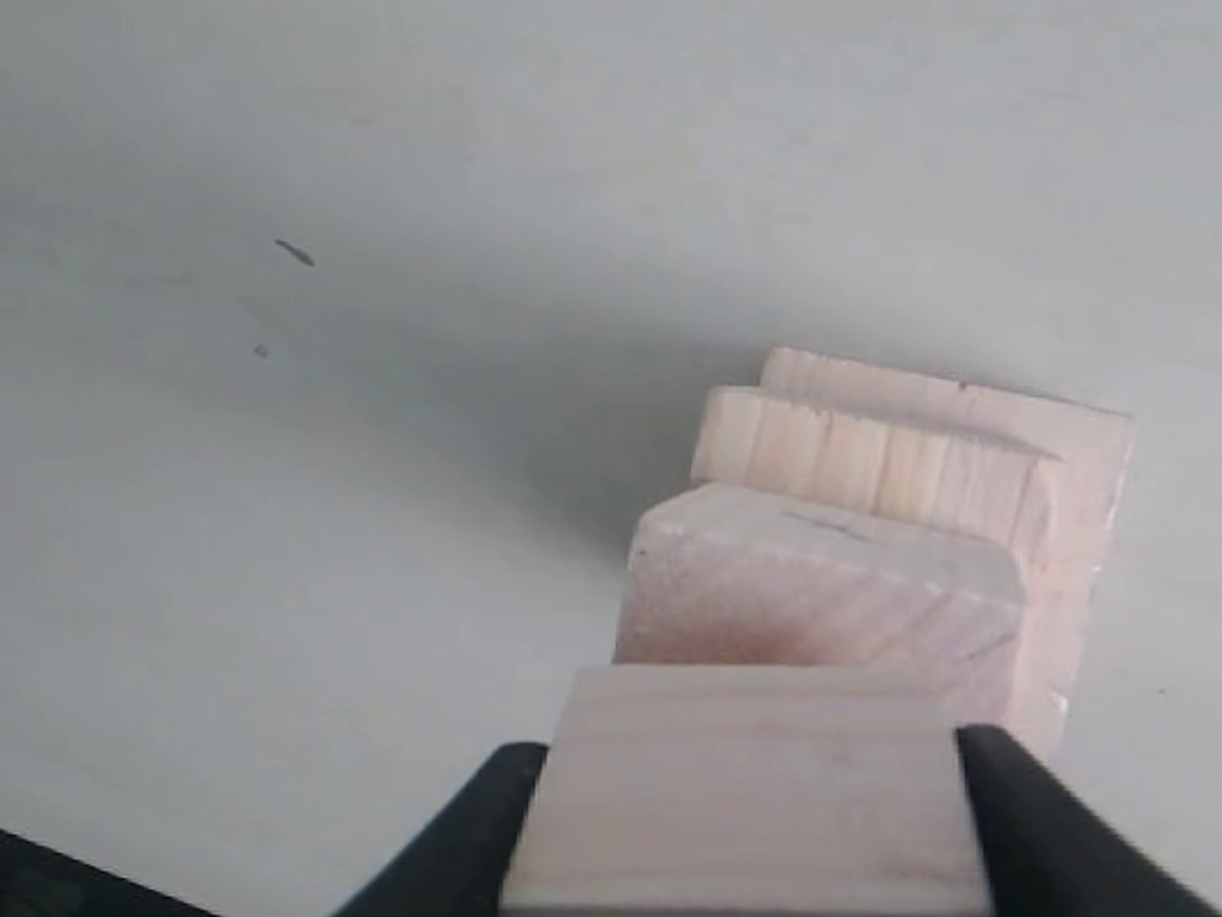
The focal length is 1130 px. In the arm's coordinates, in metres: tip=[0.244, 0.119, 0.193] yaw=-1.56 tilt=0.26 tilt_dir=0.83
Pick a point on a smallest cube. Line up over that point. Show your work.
Smallest cube: pixel (747, 906)
Going straight down, the gripper lands at: (746, 825)
Offset right in the image ≈ 0.004 m
Offset up in the image ≈ 0.005 m (as if seen from straight overhead; perspective puts the point's pixel below the landing spot)
Image right, in the arm's axes = (cos(yaw), sin(yaw)) = (cos(-1.56), sin(-1.56)) = (0.011, -1.000)
Image up, in the arm's axes = (-sin(yaw), cos(yaw)) = (1.000, 0.011)
Move = offset right × image right + offset up × image up = 0.004 × (0.011, -1.000) + 0.005 × (1.000, 0.011) = (0.005, -0.004) m
Target = tip + move = (0.244, 0.119) + (0.005, -0.004) = (0.249, 0.115) m
Length of the move = √(0.005² + (-0.004)²) = 0.006 m
Lined up to begin with (within 0.02 m)? 0.006 < 0.02, so yes
